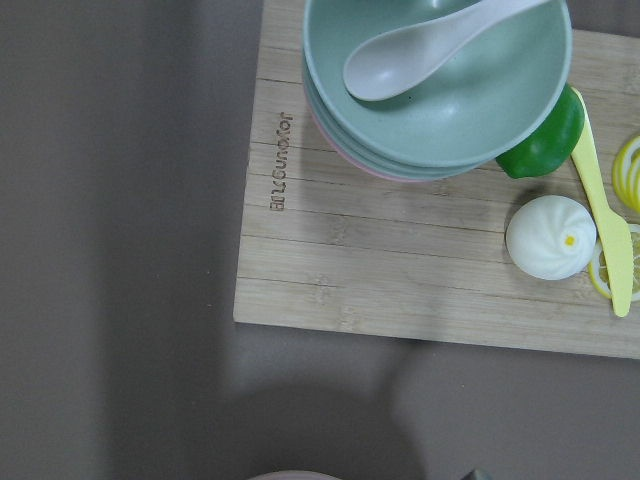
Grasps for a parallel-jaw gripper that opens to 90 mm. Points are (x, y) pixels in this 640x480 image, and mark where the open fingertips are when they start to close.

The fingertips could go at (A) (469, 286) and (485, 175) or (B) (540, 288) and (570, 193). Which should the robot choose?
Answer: B

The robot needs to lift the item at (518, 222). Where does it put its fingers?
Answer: [[536, 291], [548, 181]]

